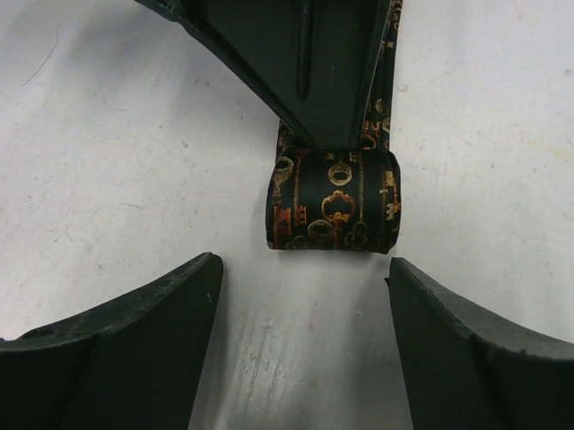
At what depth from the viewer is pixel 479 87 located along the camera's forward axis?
185mm

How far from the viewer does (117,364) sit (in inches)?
3.08

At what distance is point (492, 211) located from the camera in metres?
0.16

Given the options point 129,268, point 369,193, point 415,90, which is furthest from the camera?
point 415,90

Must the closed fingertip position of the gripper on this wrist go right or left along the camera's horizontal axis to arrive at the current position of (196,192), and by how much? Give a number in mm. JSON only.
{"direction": "left", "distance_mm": 45}

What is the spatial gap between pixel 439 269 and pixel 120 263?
12.7cm

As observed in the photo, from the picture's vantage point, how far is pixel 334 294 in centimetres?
14.8

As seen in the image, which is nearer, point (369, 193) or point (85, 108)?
point (369, 193)

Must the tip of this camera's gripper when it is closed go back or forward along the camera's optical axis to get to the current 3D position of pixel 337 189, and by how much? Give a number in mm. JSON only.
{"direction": "back", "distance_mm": 18}

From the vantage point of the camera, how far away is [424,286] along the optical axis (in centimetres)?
10.5

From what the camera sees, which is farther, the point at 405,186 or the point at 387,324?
the point at 405,186

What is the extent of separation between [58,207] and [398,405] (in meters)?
0.16

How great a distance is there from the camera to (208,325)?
0.14 meters

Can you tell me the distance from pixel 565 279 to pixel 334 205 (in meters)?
0.10

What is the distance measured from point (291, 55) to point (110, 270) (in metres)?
0.11

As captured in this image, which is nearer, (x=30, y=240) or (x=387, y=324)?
(x=387, y=324)

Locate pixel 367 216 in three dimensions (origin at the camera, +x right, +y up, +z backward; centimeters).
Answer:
(2.7, 0.0, -13.0)

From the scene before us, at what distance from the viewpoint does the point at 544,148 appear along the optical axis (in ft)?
0.55

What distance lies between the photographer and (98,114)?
0.632ft

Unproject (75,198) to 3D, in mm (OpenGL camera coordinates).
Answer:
(-91, 7, -174)

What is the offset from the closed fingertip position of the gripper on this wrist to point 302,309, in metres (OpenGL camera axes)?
(0.000, -0.017, 0.003)

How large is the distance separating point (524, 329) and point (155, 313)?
0.08 m

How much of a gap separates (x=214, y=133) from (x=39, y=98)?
0.09m

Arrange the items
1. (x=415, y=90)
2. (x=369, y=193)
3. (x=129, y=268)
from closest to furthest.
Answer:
1. (x=369, y=193)
2. (x=129, y=268)
3. (x=415, y=90)

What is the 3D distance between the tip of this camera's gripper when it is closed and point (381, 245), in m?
0.03

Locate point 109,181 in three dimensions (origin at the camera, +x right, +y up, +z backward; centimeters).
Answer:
(-7.7, 1.5, -17.6)

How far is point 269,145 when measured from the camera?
0.585 feet
